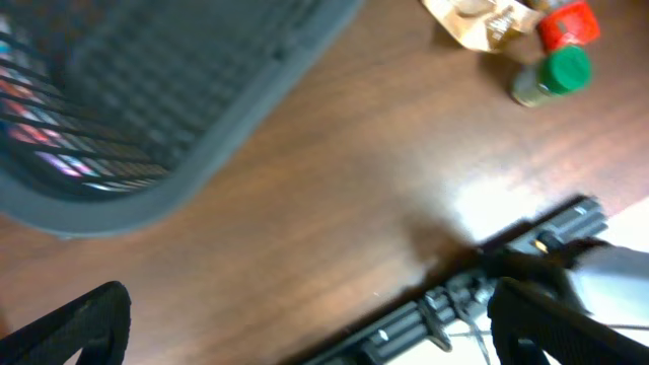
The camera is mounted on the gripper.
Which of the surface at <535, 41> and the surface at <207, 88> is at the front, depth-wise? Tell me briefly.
The surface at <207, 88>.
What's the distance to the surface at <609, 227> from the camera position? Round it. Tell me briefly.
The depth is 22 inches.
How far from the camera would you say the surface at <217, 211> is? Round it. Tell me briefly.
18 inches.
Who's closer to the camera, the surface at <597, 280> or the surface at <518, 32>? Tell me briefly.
Looks like the surface at <597, 280>.
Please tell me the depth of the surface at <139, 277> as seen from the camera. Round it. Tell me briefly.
I'd estimate 17 inches.
